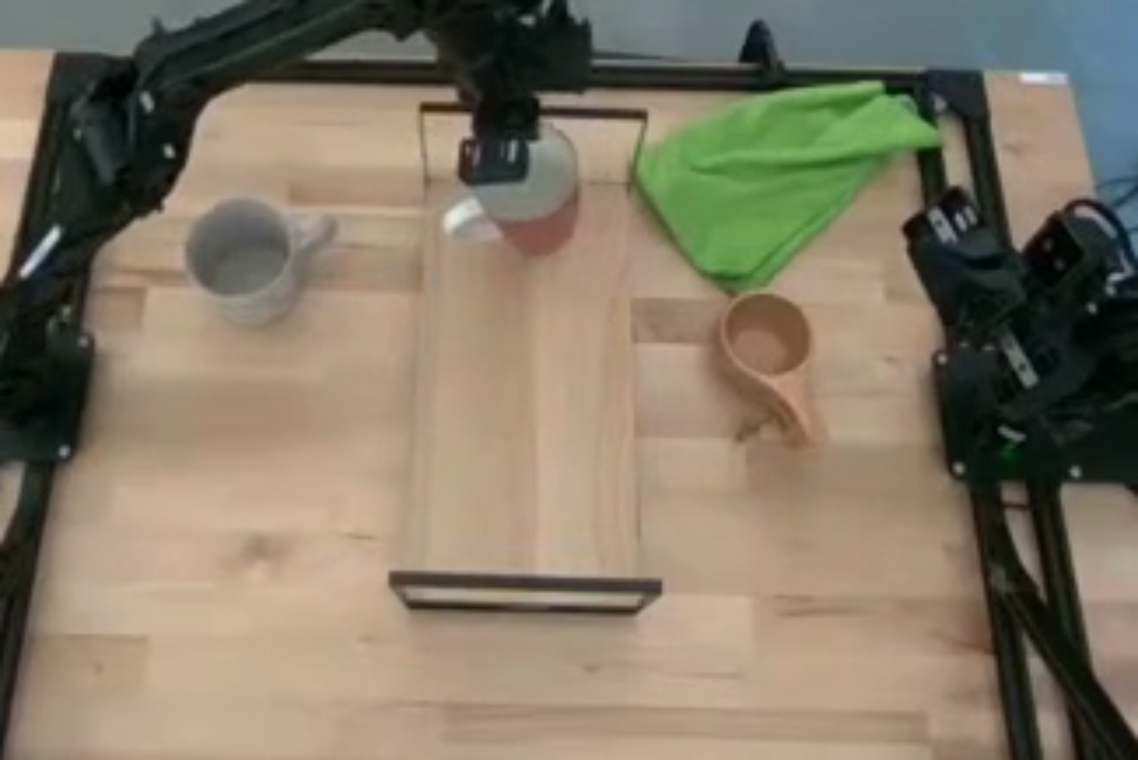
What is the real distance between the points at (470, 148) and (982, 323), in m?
0.395
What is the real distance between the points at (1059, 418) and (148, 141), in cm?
74.3
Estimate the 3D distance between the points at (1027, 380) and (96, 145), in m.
0.649
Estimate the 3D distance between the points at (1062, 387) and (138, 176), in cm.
62.6
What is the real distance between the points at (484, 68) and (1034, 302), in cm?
42.9
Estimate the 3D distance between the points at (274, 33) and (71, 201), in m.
0.208
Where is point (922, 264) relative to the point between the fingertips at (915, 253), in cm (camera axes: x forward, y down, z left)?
-0.2, 0.7, -0.4
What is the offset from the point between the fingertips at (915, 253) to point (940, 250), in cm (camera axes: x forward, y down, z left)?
1.0, -0.2, -2.0
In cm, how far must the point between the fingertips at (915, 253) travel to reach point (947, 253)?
2.8
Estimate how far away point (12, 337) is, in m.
0.903
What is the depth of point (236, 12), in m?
0.749
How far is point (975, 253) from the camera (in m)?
0.778
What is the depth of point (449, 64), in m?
0.862
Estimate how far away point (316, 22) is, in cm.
74.4
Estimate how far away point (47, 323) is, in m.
0.915
